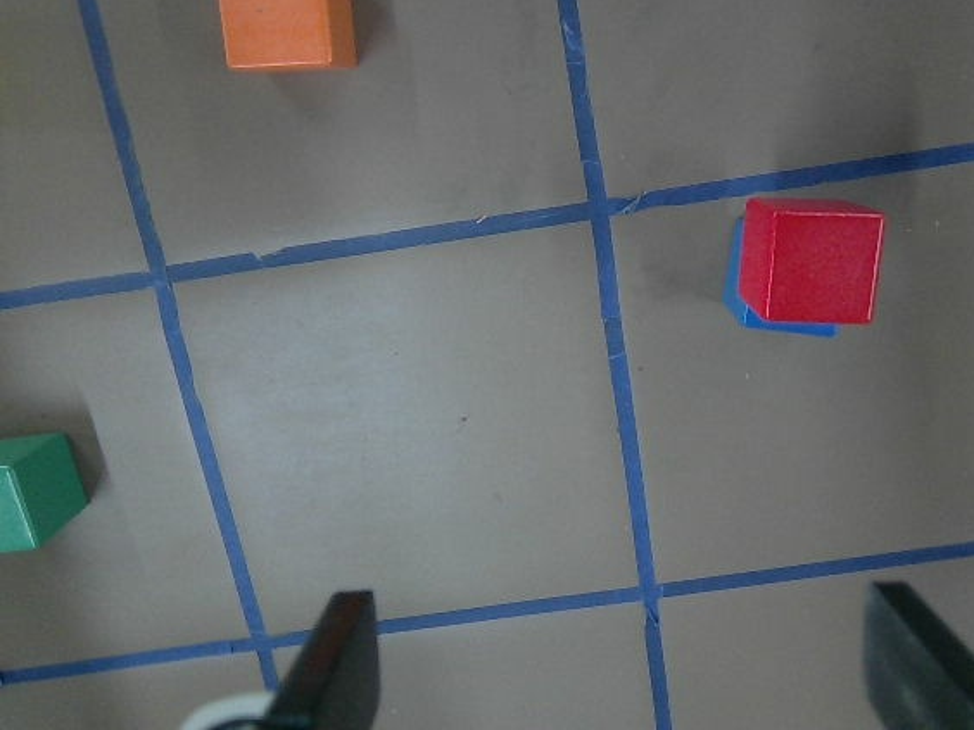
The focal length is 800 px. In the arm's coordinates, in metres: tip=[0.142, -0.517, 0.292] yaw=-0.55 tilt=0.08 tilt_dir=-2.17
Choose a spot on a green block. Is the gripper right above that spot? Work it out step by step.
Green block: at (44, 497)
Spot straight below the gripper: (580, 318)
Gap right in the picture ≈ -0.298 m
Gap up in the picture ≈ -0.090 m
Picture right, in the arm's axes = (cos(yaw), sin(yaw)) = (cos(-0.55), sin(-0.55)) = (0.853, -0.523)
Picture up, in the arm's axes = (-sin(yaw), cos(yaw)) = (0.523, 0.853)
Move = gap right × picture right + gap up × picture up = -0.298 × (0.853, -0.523) + (-0.090) × (0.523, 0.853) = (-0.301, 0.079) m
Goal = tip + move = (0.142, -0.517) + (-0.301, 0.079) = (-0.159, -0.438) m
Length of the move = √((-0.301)² + 0.079²) = 0.311 m
Lined up (within 0.02 m)? 0.311 ≥ 0.02, so no
